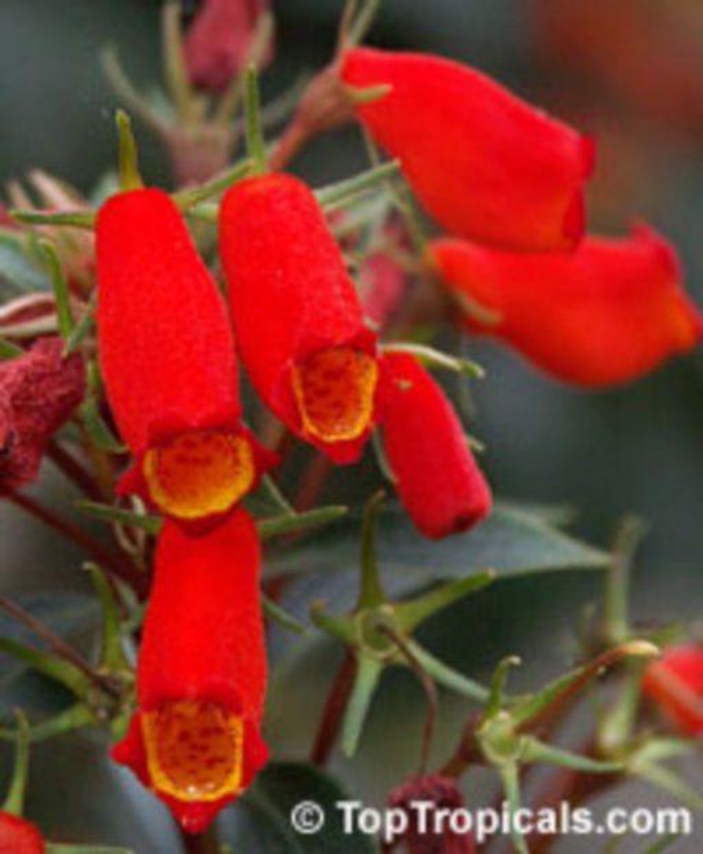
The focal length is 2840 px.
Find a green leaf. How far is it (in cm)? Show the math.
Pixel: (451, 554)
Opposite edges: (272, 556), (607, 554)
Apparent span = sqrt((607 - 272)^2 + (556 - 554)^2) = 335 px
Physical span ≈ 2.8 cm
Depth = focal length * physical span / apparent span = 2840 * 2.8 / 335 = 23.7 cm
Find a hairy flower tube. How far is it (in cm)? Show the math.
Pixel: (170, 363)
Opposite edges: (129, 192), (206, 527)
Apparent span = sqrt((206 - 129)^2 + (527 - 192)^2) = 344 px
Physical span ≈ 2.3 cm
Depth = focal length * physical span / apparent span = 2840 * 2.3 / 344 = 19.0 cm
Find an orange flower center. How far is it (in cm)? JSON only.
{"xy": [199, 472], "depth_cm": 19.2}
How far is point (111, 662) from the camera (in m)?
0.21
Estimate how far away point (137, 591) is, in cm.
21.6
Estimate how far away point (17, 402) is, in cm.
19.8
